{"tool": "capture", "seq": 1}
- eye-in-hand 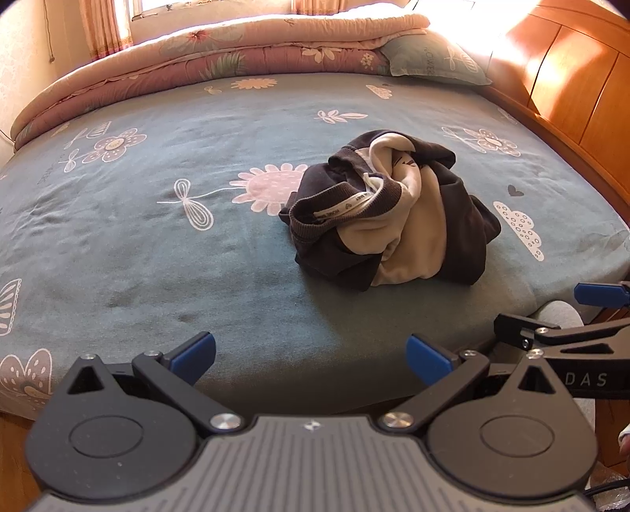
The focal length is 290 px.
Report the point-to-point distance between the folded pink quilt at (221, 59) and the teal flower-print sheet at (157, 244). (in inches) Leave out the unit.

26.8

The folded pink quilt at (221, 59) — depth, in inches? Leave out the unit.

24.4

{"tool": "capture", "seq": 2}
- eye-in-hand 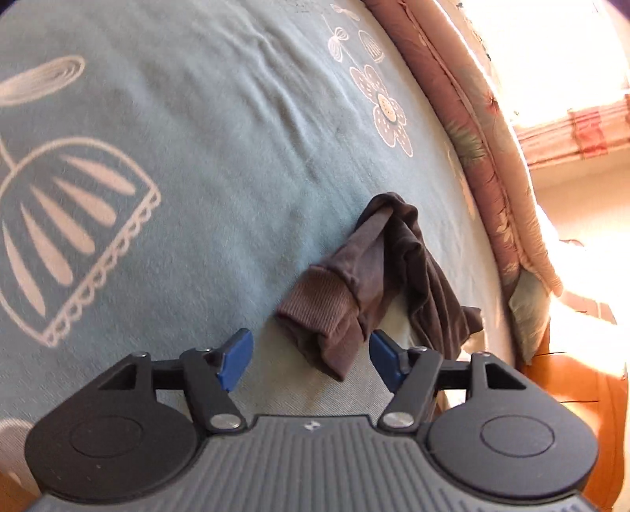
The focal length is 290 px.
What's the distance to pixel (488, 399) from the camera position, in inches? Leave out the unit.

2.4

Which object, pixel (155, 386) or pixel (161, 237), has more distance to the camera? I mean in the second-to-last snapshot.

pixel (161, 237)

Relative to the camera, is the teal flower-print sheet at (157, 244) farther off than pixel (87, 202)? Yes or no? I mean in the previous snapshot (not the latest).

no

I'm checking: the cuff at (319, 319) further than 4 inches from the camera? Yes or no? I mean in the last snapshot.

yes

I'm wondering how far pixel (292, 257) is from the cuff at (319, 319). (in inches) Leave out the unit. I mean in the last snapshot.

1.8

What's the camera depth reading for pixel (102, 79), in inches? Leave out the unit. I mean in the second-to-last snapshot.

23.3

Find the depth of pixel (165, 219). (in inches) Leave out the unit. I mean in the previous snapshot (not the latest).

9.7

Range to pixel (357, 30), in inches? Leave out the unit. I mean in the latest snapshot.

16.8

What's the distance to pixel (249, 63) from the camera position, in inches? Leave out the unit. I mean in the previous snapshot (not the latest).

25.1

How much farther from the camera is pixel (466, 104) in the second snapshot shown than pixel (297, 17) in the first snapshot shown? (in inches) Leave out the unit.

4.4

